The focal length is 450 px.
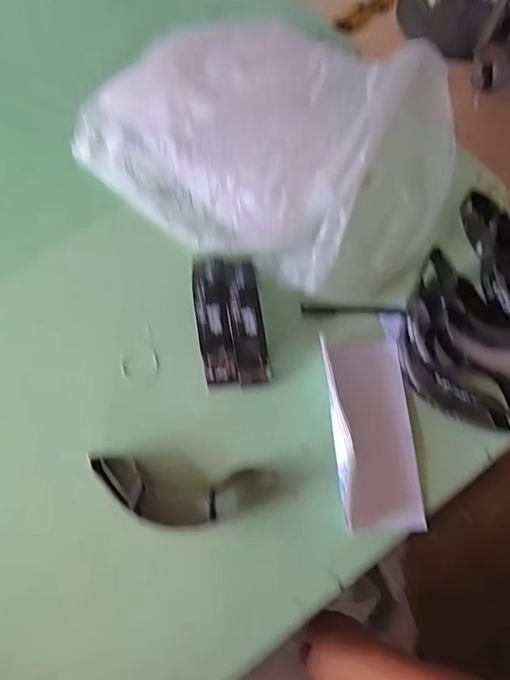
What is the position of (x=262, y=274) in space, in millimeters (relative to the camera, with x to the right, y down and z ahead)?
(10, -81, 549)

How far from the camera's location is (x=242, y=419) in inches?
19.68

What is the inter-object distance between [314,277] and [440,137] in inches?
10.15

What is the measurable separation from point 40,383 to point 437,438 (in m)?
0.493

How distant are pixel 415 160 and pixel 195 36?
31.4 centimetres

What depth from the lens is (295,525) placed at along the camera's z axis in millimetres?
470

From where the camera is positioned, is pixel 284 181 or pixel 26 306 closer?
pixel 284 181

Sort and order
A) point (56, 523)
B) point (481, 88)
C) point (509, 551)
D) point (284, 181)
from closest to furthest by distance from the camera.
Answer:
1. point (284, 181)
2. point (56, 523)
3. point (509, 551)
4. point (481, 88)

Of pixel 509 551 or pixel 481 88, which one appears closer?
pixel 509 551

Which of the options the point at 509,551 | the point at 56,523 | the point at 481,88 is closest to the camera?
the point at 56,523

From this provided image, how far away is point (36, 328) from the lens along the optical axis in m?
0.577

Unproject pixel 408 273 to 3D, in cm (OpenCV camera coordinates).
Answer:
(18.4, -8.0, 53.6)

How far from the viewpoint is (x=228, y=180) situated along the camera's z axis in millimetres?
521

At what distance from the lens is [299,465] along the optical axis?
0.486 m

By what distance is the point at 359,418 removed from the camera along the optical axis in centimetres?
50.8

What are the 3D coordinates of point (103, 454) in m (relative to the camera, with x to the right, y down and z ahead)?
(-0.157, 0.119, 0.463)

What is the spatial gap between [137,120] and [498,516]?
1.104m

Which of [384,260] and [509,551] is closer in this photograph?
[384,260]

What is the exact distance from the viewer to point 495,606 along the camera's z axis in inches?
40.01

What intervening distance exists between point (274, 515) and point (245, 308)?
0.222 metres

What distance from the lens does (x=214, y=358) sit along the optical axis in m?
0.489

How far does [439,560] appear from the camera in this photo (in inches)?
42.40

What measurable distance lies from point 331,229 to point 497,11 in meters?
1.291
